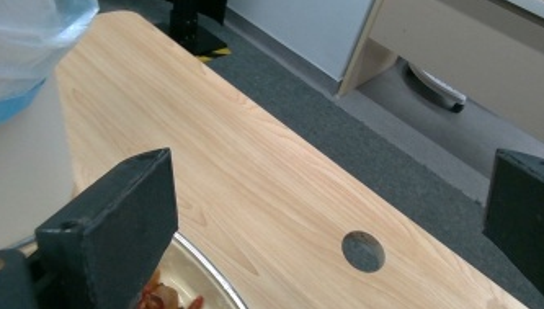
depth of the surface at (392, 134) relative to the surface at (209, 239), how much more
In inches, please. 46.2
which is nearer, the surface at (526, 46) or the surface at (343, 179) surface at (343, 179)
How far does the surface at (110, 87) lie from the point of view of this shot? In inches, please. 18.7
